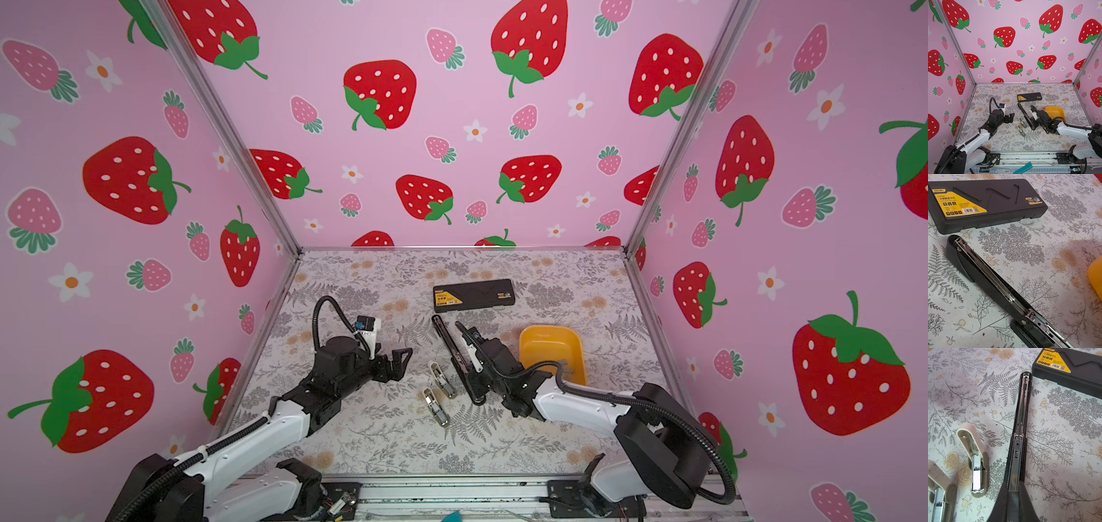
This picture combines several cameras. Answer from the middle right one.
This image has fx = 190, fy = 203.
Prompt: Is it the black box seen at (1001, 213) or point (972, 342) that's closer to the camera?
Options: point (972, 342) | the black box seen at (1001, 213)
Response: point (972, 342)

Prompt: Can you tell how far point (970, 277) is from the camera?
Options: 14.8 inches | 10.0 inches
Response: 10.0 inches

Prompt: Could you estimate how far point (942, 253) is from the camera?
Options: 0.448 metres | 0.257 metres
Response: 0.257 metres

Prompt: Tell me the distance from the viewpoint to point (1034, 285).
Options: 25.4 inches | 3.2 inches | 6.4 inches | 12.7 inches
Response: 12.7 inches

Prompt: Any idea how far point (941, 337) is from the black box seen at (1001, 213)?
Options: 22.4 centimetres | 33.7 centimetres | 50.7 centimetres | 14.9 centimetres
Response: 22.4 centimetres

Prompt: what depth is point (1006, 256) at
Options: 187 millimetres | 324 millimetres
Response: 324 millimetres

